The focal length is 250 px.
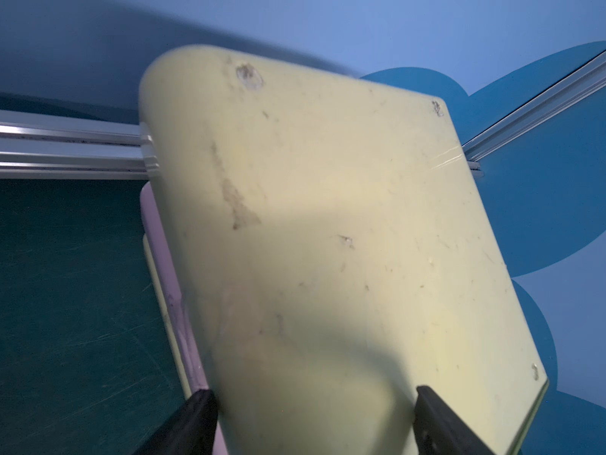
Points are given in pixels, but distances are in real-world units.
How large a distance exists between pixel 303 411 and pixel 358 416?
0.020 meters

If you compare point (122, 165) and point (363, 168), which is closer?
point (363, 168)

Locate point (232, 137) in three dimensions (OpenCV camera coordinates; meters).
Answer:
(-0.023, -0.028, 0.087)

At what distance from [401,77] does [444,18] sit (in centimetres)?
6.5

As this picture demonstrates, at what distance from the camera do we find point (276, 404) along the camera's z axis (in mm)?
73

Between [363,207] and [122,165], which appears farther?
[122,165]

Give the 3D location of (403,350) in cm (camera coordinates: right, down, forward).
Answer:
(4.1, 4.6, 9.9)

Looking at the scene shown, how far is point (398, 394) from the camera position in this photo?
9.1cm

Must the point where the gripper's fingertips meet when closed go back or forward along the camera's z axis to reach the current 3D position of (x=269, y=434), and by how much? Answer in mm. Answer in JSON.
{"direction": "back", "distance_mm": 21}

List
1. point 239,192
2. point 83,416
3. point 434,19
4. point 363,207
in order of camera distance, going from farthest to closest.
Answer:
1. point 434,19
2. point 83,416
3. point 363,207
4. point 239,192

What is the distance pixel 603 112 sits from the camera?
0.390m

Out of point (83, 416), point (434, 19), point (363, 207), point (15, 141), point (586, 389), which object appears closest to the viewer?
point (363, 207)

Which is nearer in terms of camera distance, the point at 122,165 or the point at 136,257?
the point at 122,165

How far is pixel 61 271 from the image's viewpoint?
24.3 centimetres

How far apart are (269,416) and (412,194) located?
0.365 feet

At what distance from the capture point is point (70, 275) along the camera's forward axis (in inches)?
9.66

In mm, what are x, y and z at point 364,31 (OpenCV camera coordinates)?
(58, -171, 239)

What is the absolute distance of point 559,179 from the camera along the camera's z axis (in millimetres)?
447

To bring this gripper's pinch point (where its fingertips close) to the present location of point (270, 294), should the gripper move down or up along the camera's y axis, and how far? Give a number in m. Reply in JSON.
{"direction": "up", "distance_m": 0.034}

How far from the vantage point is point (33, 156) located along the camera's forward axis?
0.187m

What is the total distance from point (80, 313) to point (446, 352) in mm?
297

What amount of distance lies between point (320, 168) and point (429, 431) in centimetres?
9.1

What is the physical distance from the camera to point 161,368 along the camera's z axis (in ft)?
0.835

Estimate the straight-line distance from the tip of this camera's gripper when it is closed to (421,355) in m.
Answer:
0.046

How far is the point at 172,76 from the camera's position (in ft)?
0.292

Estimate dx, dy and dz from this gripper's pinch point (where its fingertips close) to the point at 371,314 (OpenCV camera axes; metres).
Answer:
(0.021, -0.022, 0.002)
